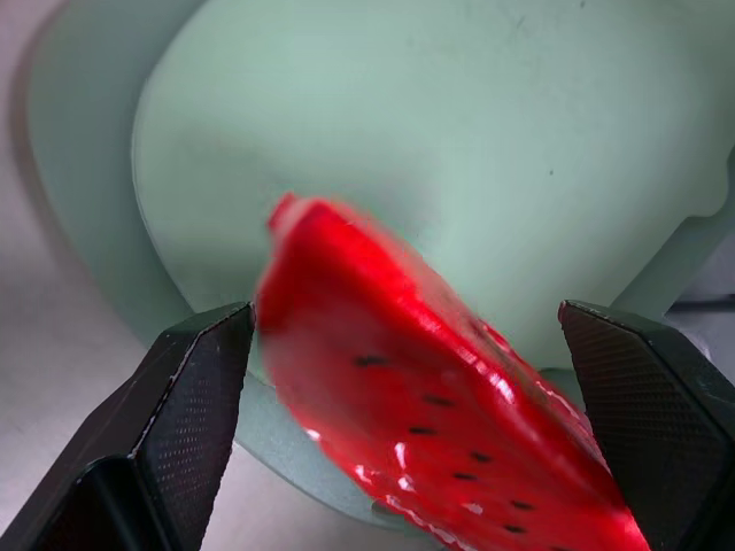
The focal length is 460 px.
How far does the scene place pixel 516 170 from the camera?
169mm

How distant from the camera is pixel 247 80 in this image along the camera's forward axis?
0.139 m

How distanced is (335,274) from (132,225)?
0.082 m

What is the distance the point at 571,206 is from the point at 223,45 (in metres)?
0.136

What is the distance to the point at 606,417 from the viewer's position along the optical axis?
0.082 metres

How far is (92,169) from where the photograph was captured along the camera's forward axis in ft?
0.415

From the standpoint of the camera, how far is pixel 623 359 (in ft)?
0.255

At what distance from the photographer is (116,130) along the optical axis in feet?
0.420

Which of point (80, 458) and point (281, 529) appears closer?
point (80, 458)

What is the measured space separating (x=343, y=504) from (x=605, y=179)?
0.517ft

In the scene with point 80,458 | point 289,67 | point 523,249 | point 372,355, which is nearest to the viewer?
point 80,458

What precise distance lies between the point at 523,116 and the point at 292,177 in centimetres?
9.3

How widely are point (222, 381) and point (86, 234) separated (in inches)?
3.01

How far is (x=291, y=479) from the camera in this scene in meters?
0.136

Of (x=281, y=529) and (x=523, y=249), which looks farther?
(x=523, y=249)

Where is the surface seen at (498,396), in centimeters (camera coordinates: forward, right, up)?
(8.2, 2.4, -2.2)

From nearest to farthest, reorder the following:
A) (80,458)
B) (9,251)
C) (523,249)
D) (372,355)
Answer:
(80,458) < (372,355) < (9,251) < (523,249)

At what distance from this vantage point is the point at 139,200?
0.425 feet

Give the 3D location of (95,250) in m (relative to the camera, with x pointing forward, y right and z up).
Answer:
(0.127, -0.077, 0.008)

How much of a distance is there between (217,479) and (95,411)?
2.6 cm

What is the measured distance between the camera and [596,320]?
0.283ft

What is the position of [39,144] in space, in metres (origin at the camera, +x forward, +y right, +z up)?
(0.123, -0.091, 0.037)
